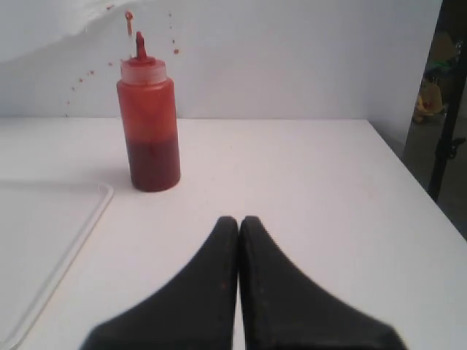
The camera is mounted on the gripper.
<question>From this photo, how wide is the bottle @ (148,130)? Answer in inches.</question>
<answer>2.7 in</answer>
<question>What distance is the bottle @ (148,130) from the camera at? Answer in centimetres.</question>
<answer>46.2 cm</answer>
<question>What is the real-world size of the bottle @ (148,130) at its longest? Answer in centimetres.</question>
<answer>20.8 cm</answer>
